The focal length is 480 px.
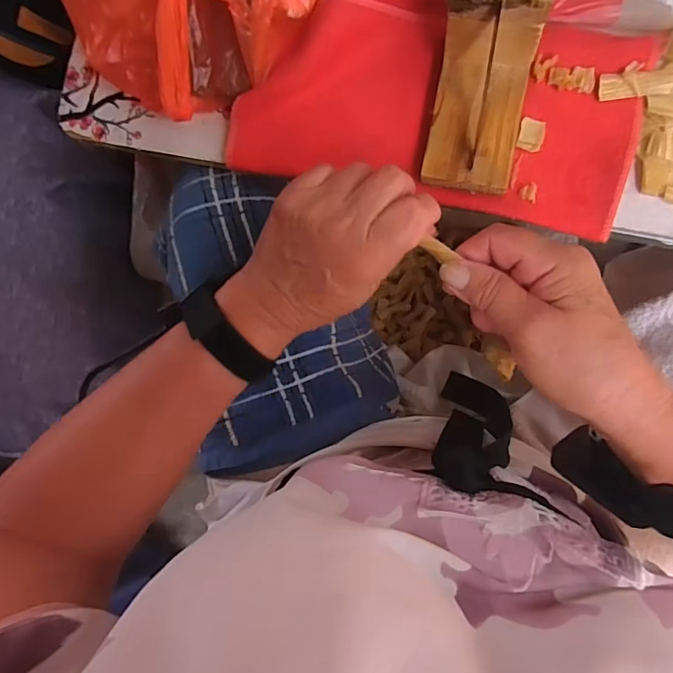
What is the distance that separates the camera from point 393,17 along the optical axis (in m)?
0.34

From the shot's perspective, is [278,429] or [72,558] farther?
[278,429]

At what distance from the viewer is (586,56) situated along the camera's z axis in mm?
321

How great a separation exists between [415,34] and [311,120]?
0.317 ft

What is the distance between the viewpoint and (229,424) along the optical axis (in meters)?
0.41

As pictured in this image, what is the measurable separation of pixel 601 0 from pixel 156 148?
0.34 m

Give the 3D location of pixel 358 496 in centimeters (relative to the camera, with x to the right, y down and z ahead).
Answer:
(1.5, 8.8, 26.7)

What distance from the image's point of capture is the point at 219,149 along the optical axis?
38.1cm

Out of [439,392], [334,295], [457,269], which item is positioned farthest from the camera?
[439,392]

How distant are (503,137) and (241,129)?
0.627 feet

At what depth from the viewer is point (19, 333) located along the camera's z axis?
0.59 m

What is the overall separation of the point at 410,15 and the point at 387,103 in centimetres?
6.2

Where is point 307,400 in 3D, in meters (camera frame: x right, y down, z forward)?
(-0.020, 0.055, 0.415)

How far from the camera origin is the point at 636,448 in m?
0.22

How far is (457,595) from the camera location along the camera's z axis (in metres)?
0.21

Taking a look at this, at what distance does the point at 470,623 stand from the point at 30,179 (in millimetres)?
590

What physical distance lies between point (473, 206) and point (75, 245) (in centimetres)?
46.4

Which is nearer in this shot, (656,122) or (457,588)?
(457,588)

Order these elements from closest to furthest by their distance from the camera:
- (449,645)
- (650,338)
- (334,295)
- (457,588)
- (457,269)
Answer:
(449,645)
(457,588)
(457,269)
(334,295)
(650,338)

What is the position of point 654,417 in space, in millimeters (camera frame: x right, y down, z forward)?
(153, 39, 212)

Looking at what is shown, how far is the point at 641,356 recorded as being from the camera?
0.22 meters

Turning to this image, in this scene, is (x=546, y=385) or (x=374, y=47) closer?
(x=546, y=385)

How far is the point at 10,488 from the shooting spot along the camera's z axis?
0.920ft
